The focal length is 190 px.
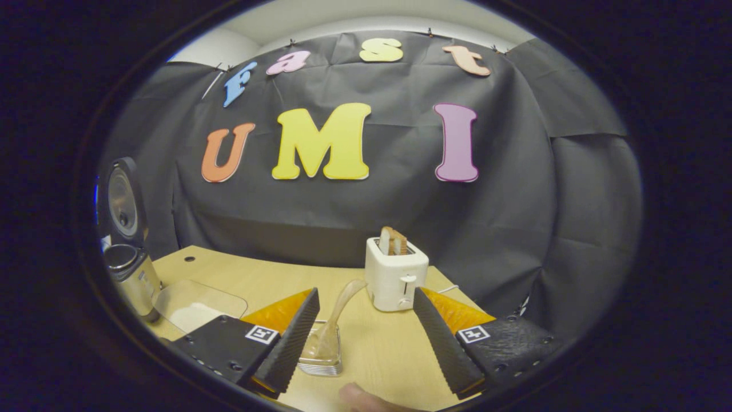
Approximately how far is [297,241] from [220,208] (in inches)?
15.96

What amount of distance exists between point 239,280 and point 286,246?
22.8 centimetres

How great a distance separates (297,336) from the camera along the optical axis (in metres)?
0.08

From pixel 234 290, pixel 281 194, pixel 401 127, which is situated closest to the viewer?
pixel 234 290

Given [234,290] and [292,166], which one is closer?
[234,290]

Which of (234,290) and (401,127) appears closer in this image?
(234,290)

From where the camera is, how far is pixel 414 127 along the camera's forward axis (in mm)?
524

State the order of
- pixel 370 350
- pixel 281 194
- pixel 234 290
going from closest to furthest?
1. pixel 370 350
2. pixel 234 290
3. pixel 281 194

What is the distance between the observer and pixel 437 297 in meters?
0.12

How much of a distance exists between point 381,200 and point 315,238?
259mm

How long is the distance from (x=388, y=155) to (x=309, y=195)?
0.29m

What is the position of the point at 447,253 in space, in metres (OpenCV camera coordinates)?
(0.299, 0.120, 0.612)

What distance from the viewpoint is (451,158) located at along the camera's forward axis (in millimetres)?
514

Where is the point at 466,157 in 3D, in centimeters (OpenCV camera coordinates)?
(33.1, -24.0, 50.4)

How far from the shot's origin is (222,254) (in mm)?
645

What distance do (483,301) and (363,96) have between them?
3.239 ft

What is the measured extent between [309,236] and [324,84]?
68.8cm

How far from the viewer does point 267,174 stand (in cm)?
60.7

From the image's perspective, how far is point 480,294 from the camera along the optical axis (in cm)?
57.0

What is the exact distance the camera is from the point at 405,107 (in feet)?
1.71

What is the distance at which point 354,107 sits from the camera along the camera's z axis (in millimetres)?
548

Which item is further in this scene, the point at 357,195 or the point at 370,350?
the point at 357,195

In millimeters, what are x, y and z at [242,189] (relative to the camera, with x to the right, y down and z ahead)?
(-473, -149, 617)
